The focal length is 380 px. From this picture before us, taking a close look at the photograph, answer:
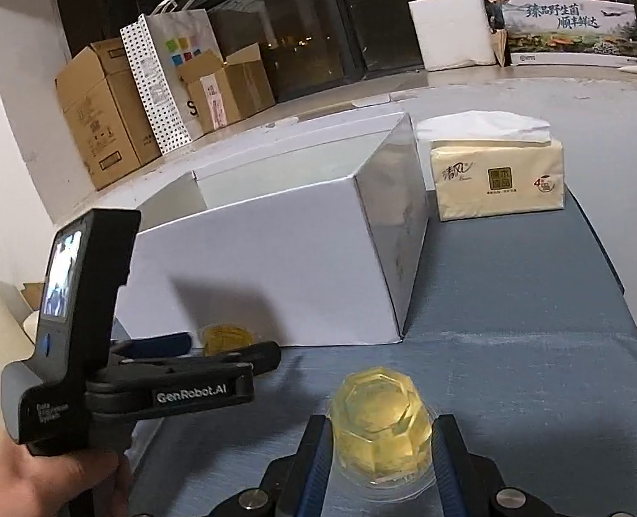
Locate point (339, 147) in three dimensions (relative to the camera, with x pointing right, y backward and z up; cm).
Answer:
(2.0, -39.8, 12.0)

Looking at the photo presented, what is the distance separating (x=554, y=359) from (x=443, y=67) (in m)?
0.769

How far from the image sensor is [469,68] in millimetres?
690

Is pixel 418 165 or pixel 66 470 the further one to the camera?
pixel 418 165

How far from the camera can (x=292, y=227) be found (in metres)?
0.223

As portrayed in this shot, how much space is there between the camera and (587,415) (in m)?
0.151

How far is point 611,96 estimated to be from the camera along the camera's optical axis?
0.373m

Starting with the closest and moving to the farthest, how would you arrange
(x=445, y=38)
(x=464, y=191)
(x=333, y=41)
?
(x=464, y=191)
(x=445, y=38)
(x=333, y=41)

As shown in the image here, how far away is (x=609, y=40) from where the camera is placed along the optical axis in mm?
525

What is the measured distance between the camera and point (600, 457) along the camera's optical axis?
0.423ft

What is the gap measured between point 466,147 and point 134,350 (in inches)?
13.17

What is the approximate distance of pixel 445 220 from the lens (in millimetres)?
385

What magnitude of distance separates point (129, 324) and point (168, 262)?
0.402 ft

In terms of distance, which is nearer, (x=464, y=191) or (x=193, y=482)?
(x=193, y=482)

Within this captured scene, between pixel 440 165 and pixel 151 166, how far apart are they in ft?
2.264

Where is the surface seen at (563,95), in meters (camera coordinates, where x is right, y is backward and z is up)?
(0.310, -0.403, 0.239)

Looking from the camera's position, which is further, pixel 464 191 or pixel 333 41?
pixel 333 41

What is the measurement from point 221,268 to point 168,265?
0.050 metres

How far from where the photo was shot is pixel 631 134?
384 mm

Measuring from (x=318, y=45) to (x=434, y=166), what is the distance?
0.847 meters

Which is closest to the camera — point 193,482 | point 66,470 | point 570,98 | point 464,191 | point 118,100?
point 66,470

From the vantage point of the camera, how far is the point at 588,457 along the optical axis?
132 mm

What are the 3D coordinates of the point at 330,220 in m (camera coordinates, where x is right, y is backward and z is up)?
(0.007, -0.213, 0.021)
